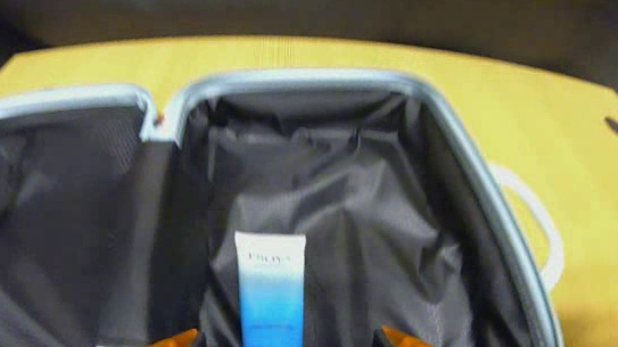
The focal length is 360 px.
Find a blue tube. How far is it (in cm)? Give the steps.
Position in the image: (270, 308)
Edge pixels: (239, 314), (304, 314)
Size in the image = 304 − 239 = 65 px
Physical size ≈ 3.9 cm
Depth = focal length × physical size ÷ size in the image = 360 × 3.9 ÷ 65 = 21.6 cm
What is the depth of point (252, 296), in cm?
21.2
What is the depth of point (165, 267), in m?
0.188
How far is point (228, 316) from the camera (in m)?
0.216
